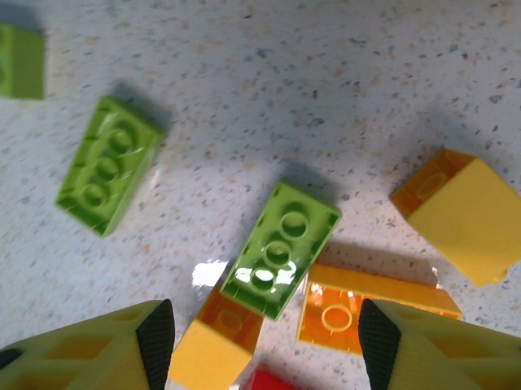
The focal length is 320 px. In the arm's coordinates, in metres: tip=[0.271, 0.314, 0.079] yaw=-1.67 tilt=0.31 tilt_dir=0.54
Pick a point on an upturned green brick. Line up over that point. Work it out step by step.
Upturned green brick: at (281, 249)
Spot straight below the gripper: (288, 248)
Gap right in the picture ≈ -0.003 m
Gap up in the picture ≈ -0.001 m
Picture right, in the arm's axes = (cos(yaw), sin(yaw)) = (cos(-1.67), sin(-1.67)) = (-0.099, -0.995)
Picture up, in the arm's axes = (-sin(yaw), cos(yaw)) = (0.995, -0.099)
Move = gap right * picture right + gap up * picture up = -0.003 * (-0.099, -0.995) + (-0.001) * (0.995, -0.099) = (-0.001, 0.003) m
New position = tip + move = (0.271, 0.314) + (-0.001, 0.003) = (0.270, 0.317) m
Length of the move = sqrt((-0.001)^2 + 0.003^2) = 0.003 m
Already lined up (within 0.02 m)? 0.003 < 0.02, so yes
